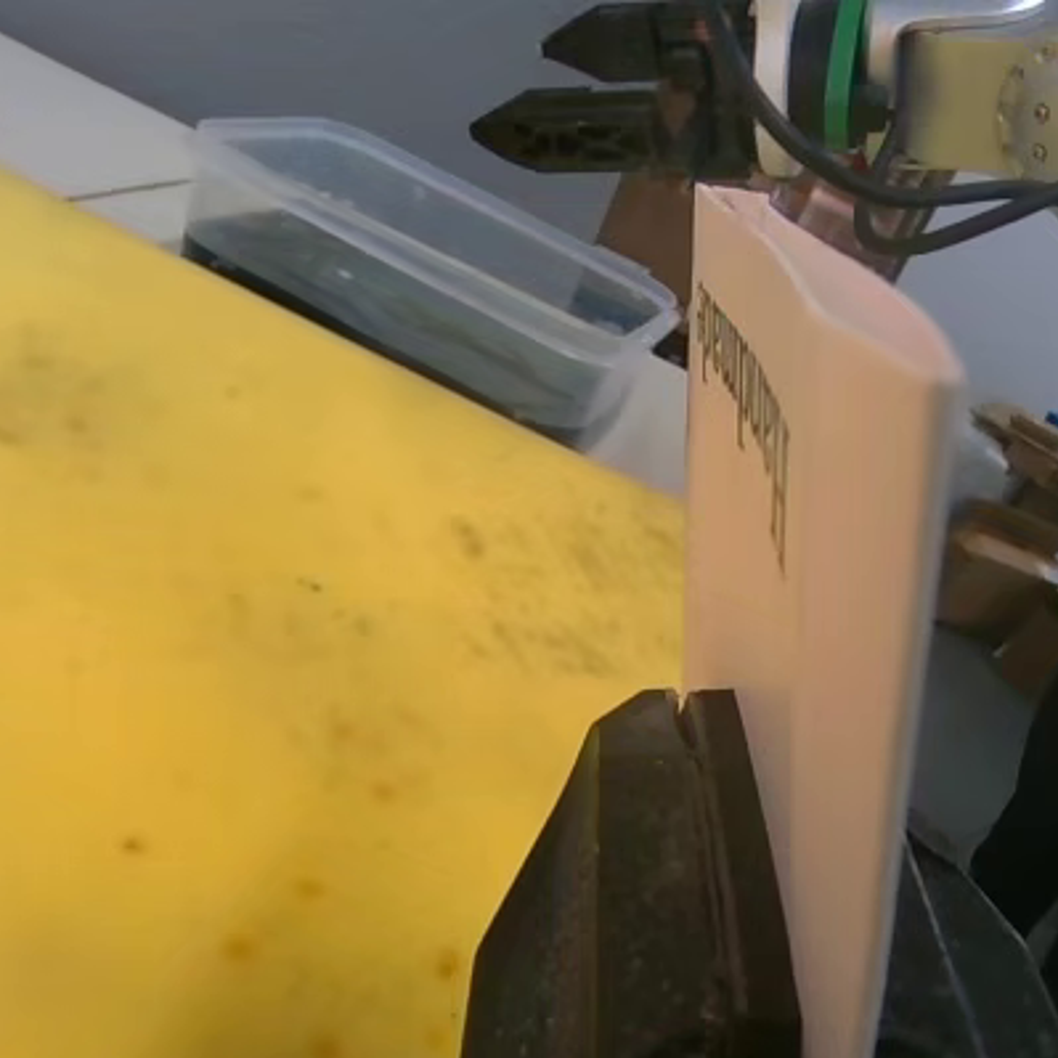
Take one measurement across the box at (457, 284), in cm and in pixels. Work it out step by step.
True size: about 18.2 cm
Endpoints: (194, 155), (635, 371)
Size in pixels = sqrt((635 - 194)^2 + (371 - 155)^2) = 491 px
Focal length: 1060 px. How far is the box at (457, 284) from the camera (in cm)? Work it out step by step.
Distance = focal length * true size / size in pixels = 1060 * 18.2 / 491 = 39.3 cm
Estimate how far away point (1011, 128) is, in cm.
31.7
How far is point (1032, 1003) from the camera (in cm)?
6.2
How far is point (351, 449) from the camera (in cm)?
31.5
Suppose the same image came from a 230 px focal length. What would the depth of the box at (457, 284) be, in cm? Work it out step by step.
Distance = focal length * true size / size in pixels = 230 * 18.2 / 491 = 8.5 cm
